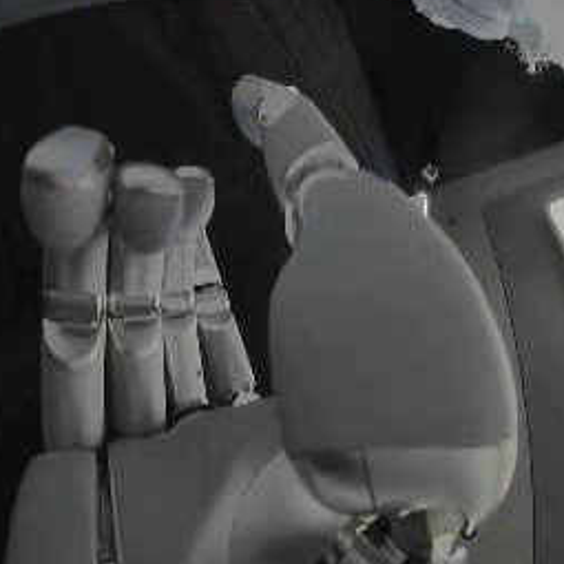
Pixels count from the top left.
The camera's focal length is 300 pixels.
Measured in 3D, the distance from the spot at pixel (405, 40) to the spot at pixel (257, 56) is 1.87 m.
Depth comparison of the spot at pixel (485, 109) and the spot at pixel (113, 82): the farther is the spot at pixel (485, 109).
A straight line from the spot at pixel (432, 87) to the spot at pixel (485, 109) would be 0.55 m long.
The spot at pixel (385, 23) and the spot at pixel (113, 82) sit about 2.53 m from each other.
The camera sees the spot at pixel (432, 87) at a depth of 2.35 m.
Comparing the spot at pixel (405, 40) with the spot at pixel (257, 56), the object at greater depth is the spot at pixel (405, 40).
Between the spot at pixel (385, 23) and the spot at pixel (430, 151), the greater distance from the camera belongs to the spot at pixel (430, 151).
